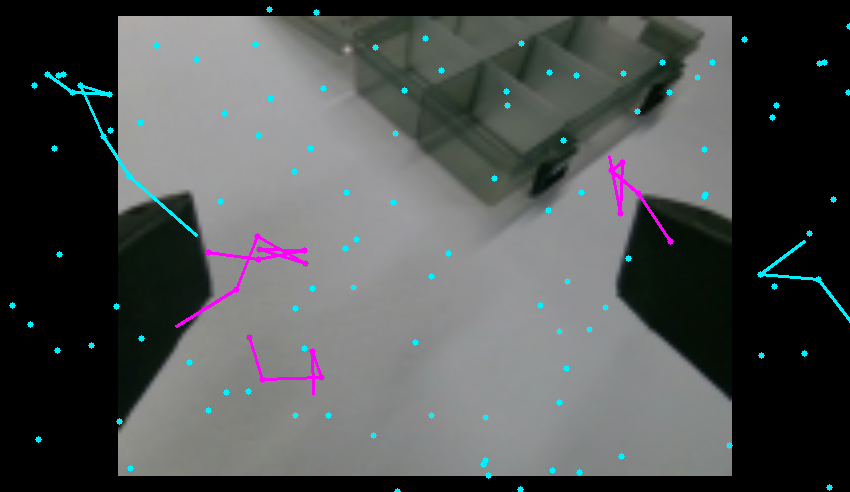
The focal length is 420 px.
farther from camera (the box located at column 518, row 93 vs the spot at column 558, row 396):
The box located at column 518, row 93.
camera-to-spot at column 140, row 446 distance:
15.0 centimetres.
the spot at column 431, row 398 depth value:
17.9 centimetres.
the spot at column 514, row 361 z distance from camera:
19.4 centimetres.
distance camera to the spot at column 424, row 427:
17.3 centimetres.
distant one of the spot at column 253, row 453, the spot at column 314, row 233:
The spot at column 314, row 233.
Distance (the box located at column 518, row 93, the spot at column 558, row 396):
16.1 centimetres.
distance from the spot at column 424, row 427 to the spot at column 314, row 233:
10.8 centimetres.
